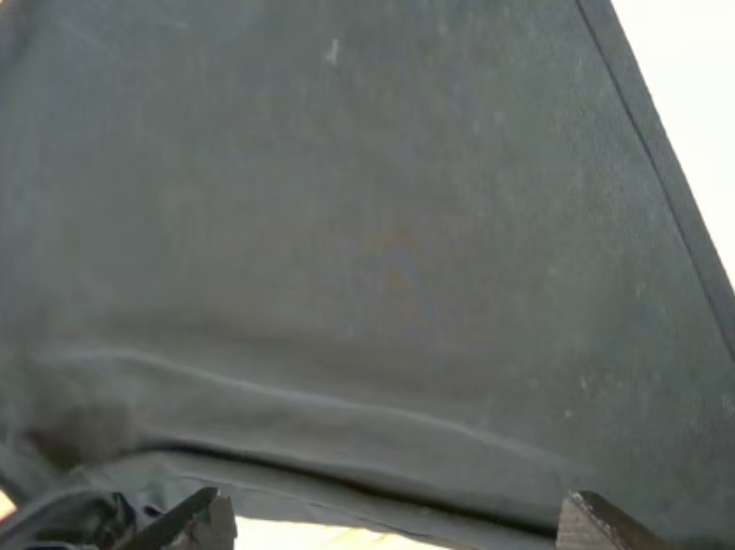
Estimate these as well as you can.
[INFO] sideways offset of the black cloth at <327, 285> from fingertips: left: 0.036 meters
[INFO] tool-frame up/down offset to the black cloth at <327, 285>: down: 0.036 meters
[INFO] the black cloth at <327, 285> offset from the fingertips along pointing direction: 0.196 meters
